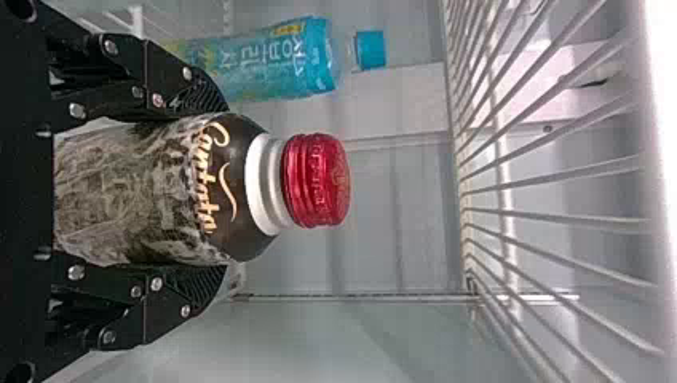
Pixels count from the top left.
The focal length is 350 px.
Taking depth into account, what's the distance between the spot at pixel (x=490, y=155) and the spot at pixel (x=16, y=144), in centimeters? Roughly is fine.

40 centimeters

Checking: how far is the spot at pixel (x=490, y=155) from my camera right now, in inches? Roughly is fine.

15 inches

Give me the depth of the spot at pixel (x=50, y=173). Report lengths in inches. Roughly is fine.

3 inches

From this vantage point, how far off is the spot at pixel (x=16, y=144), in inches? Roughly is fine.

3 inches

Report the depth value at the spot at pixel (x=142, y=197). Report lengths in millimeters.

122 millimeters

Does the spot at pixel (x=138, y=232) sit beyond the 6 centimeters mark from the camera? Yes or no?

Yes

